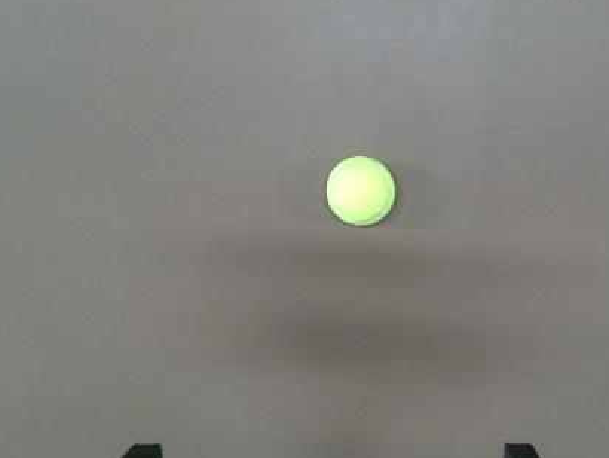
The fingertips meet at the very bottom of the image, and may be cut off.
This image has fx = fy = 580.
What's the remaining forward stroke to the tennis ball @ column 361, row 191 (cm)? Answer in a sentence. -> In the gripper's forward direction, the gap from the tips to the tennis ball @ column 361, row 191 measures 37.4 cm.
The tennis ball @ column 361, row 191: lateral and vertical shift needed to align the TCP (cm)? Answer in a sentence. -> To line the gripper up with the tennis ball @ column 361, row 191, it should move 0.1 cm to the right and 7.1 cm up.
